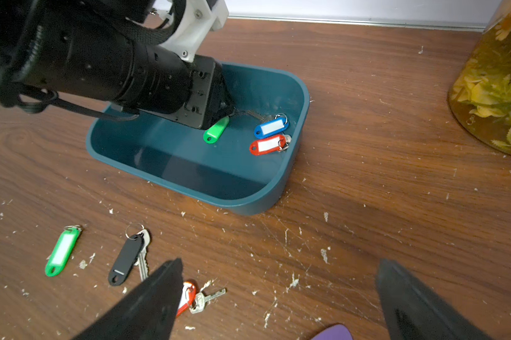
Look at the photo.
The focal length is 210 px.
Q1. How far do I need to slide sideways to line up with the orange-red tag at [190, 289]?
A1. left: 8.1 centimeters

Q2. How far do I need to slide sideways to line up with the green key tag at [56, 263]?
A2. left: 25.1 centimeters

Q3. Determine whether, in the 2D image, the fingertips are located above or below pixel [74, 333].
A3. above

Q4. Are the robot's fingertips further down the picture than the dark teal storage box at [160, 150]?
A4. yes

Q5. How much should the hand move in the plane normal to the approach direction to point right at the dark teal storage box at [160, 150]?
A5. left: 16.6 centimeters / down: 4.9 centimeters

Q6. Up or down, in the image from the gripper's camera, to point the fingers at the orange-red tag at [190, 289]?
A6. down

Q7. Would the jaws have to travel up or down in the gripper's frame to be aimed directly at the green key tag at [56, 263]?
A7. down

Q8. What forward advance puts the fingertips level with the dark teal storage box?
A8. approx. 21.9 centimeters

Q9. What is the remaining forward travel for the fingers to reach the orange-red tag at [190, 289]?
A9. approx. 6.7 centimeters

